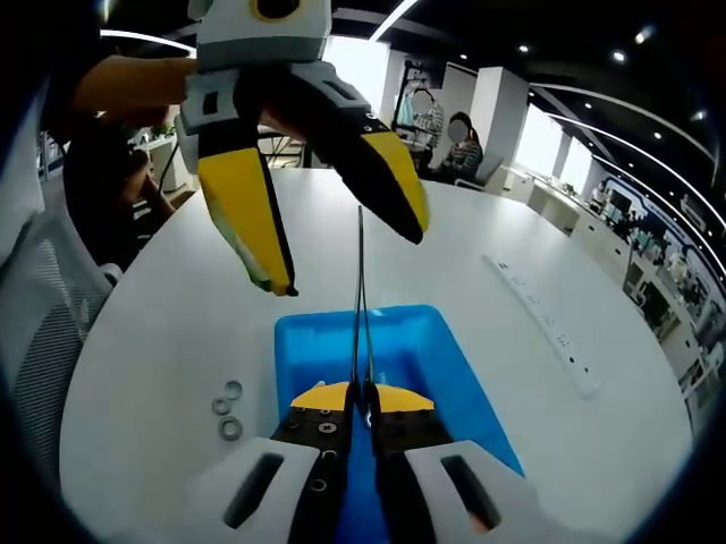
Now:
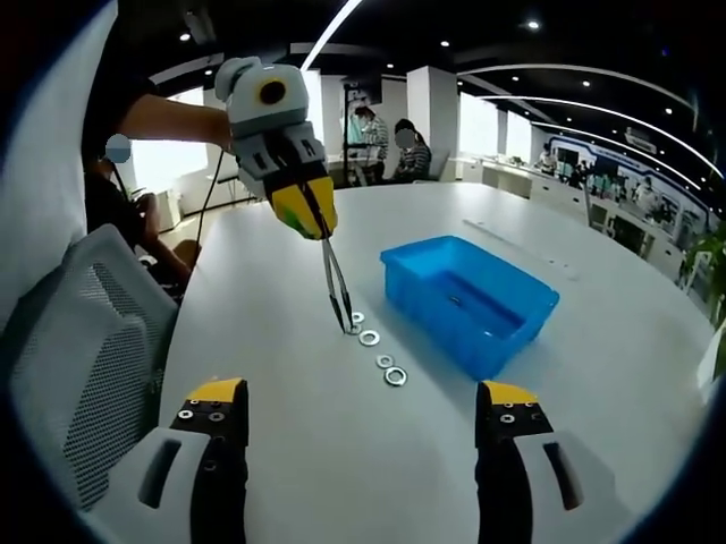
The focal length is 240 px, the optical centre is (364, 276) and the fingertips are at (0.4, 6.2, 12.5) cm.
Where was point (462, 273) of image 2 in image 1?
[425, 366]
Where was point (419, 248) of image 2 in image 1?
[360, 321]
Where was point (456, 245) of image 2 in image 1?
[430, 322]
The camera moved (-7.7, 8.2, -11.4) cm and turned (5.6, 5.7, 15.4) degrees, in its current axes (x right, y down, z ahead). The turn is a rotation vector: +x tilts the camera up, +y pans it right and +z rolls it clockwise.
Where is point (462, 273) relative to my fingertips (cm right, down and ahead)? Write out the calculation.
Match in image 1: (425, 366)
Lens distortion: small
With the camera's turn undone = (425, 366) rotated by (-5.6, -5.7, -15.4) degrees = (427, 374)
Disparity in y = 374 - 273 = 101 px
Pixels from centre = 374 - 276 = 98 px
Depth = (focal length * move down - pixels from centre * move ahead) / disparity = (240 * 8.2 - 98 * (-11.4)) / 101 = (1968 - (-1117.2)) / 101 = 3085.2 / 101 = 30.5 cm
Right of the camera ~ 13.3 cm
Down from the camera ~ -0.4 cm
From the fingertips = (right, down, depth) - fingertips = (13.3, -0.4, 30.5) - (0.4, 6.2, 12.5) = (12.9, -6.6, 18.0) cm
Between the fingers? no
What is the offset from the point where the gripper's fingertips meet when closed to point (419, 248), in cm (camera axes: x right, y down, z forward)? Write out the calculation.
Match in image 1: (360, 321)
Lens distortion: small
With the camera's turn undone = (360, 321) rotated by (-5.6, -5.7, -15.4) degrees = (352, 348)
Disparity in y = 348 - 248 = 100 px
Pixels from centre = 348 - 276 = 72 px
Depth = (focal length * move down - pixels from centre * move ahead) / disparity = (240 * 8.2 - 72 * (-11.4)) / 100 = (1968 - (-820.8)) / 100 = 2788.8 / 100 = 27.9 cm
Right of the camera ~ 6.5 cm
Down from the camera ~ -3.4 cm
From the fingertips = (right, down, depth) - fingertips = (6.5, -3.4, 27.9) - (0.4, 6.2, 12.5) = (6.1, -9.6, 15.4) cm
Between the fingers? no
